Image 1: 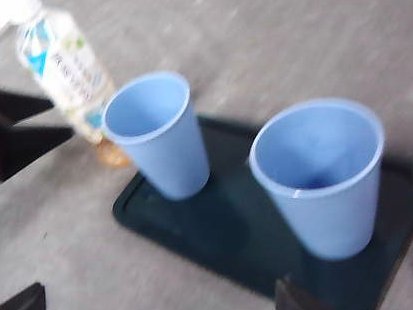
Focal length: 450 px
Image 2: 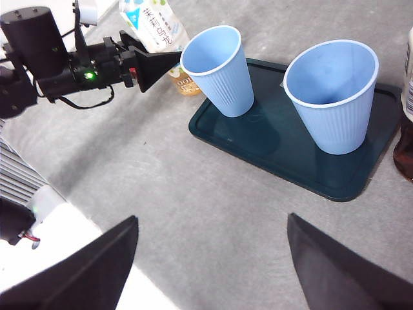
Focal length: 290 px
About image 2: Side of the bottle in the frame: right.
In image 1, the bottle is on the left.
